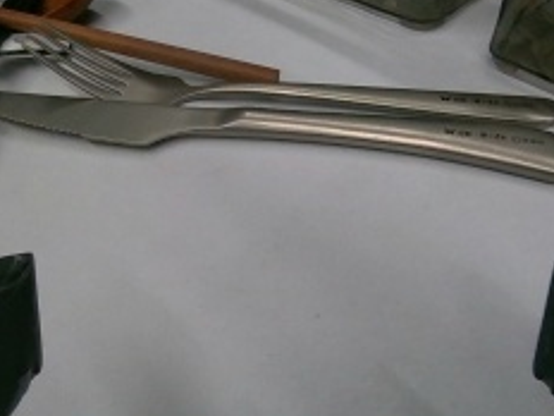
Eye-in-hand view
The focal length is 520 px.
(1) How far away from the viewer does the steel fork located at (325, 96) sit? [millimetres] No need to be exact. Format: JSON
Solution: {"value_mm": 187}
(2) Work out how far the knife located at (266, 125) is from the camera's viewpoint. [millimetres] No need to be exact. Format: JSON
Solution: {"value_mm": 179}
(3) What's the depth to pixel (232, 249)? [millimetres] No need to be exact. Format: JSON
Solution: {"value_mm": 152}
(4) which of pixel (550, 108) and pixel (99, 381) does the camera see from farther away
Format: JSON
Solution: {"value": "pixel (550, 108)"}
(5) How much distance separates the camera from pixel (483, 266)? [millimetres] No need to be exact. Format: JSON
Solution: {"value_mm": 142}
